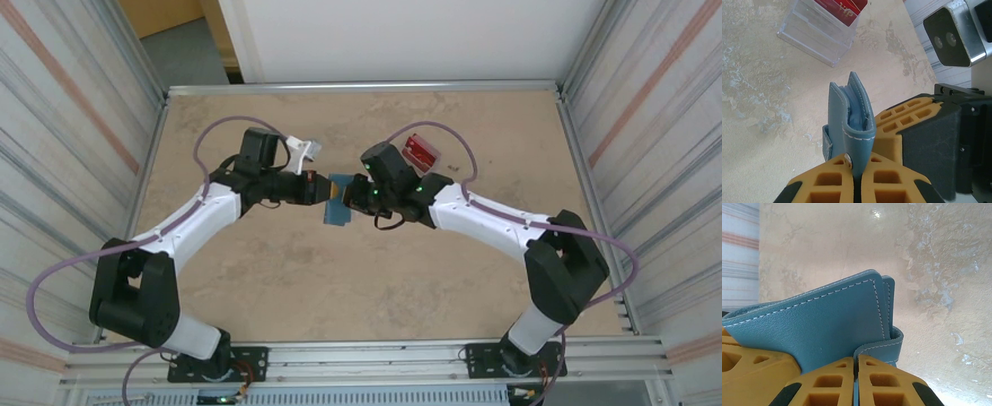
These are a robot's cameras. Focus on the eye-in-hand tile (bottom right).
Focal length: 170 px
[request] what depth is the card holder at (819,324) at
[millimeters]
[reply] around 75 mm
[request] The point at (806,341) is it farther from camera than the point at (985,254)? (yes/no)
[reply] no
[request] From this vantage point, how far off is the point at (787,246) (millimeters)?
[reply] around 410 mm
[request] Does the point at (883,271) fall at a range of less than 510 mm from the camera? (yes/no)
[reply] yes
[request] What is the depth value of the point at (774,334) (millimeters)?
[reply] around 74 mm
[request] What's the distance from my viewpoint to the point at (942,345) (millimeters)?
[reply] around 190 mm
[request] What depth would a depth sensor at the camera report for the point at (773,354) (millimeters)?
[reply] around 79 mm
